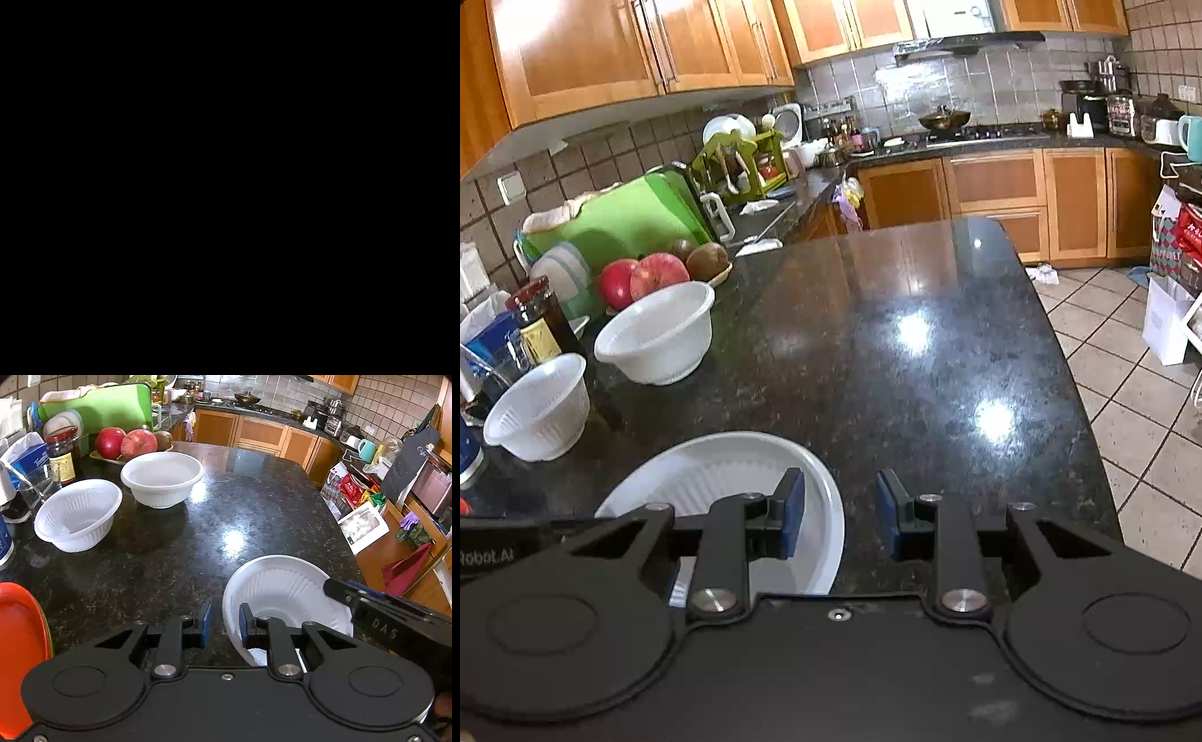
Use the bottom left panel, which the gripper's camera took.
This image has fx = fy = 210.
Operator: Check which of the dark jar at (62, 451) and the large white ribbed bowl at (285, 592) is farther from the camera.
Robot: The farther one is the dark jar.
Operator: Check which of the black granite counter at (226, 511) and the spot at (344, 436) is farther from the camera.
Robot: The farther one is the spot at (344, 436).
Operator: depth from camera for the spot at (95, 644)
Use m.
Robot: It's 0.07 m away.
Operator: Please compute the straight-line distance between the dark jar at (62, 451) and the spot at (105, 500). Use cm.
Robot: Around 15 cm.
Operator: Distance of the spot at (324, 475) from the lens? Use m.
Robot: About 2.63 m from the camera.
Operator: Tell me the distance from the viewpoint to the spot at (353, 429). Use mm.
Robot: 1764 mm, roughly.
